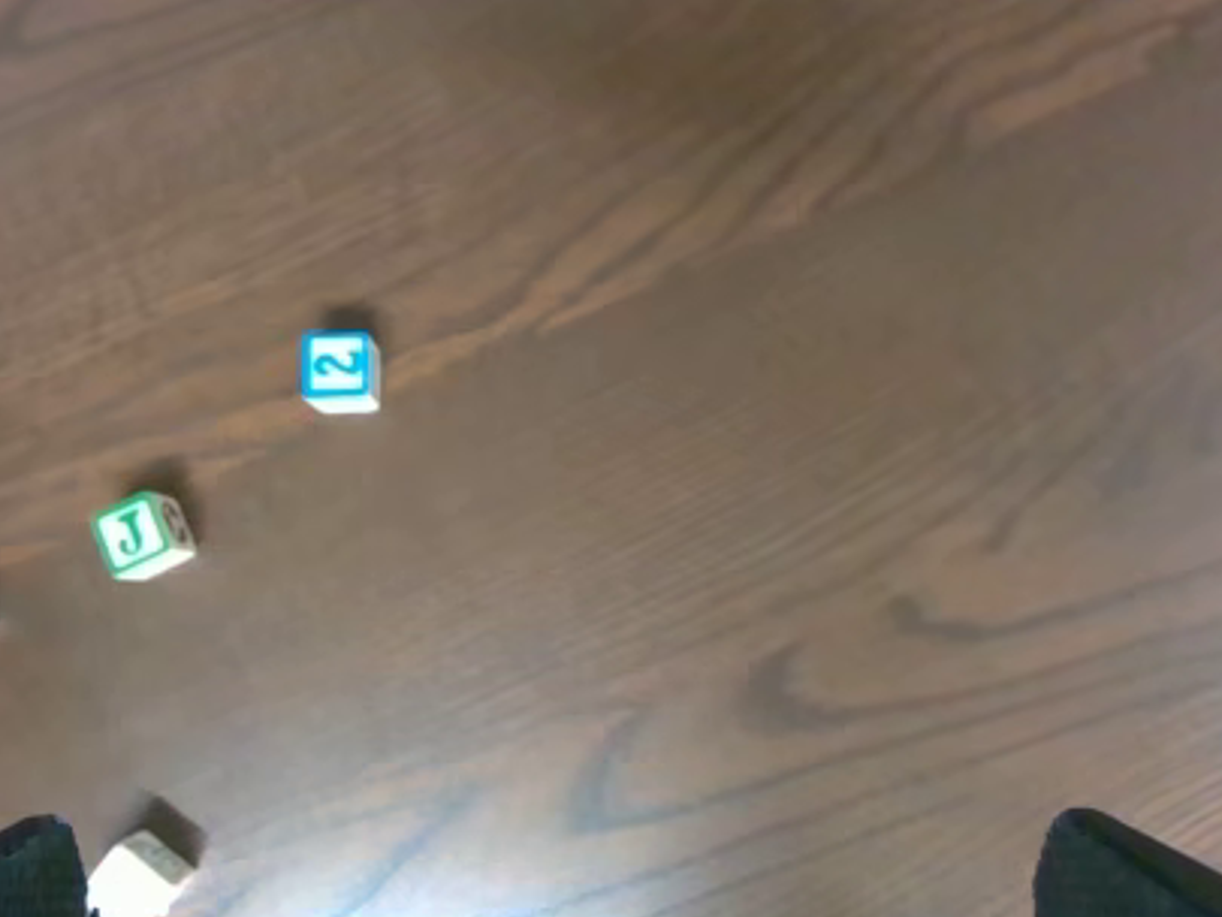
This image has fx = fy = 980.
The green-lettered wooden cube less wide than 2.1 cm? nope
